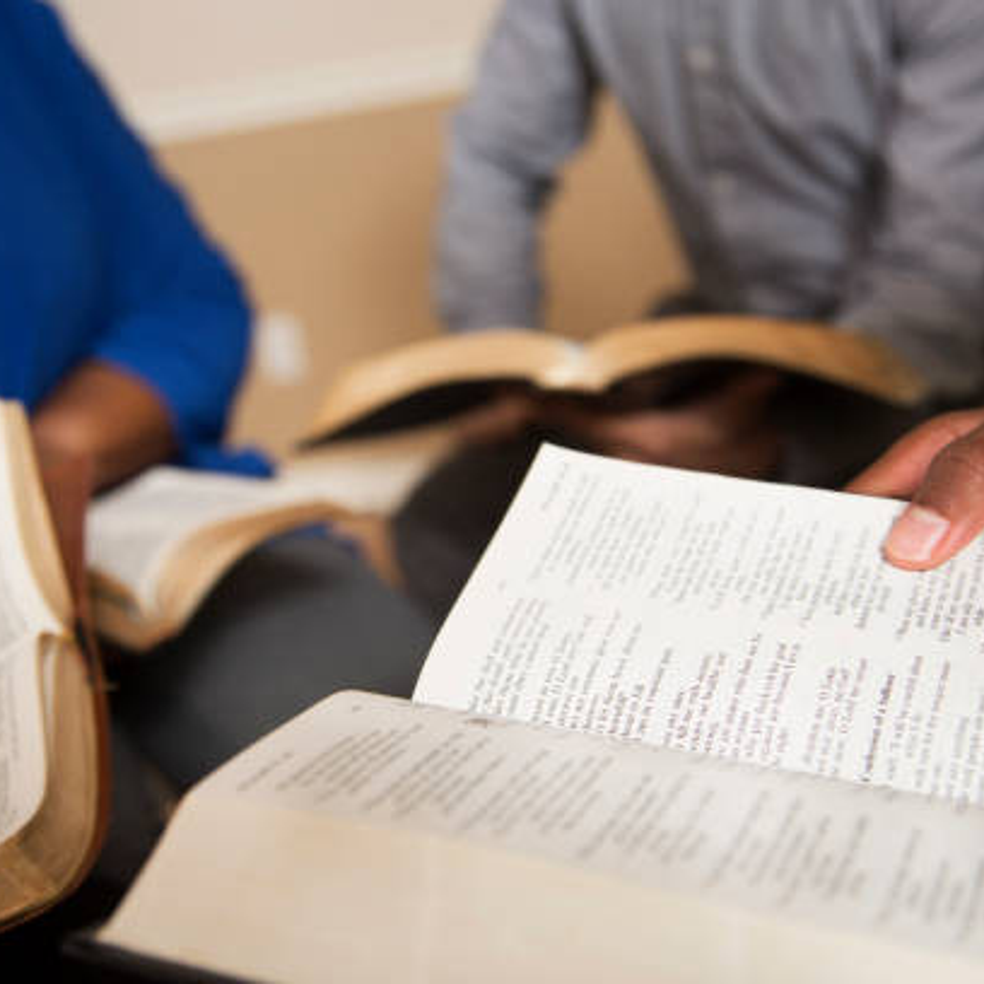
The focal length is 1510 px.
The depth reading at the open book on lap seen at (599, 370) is 29.3 inches.
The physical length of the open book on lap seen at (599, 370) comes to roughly 11.4 inches.
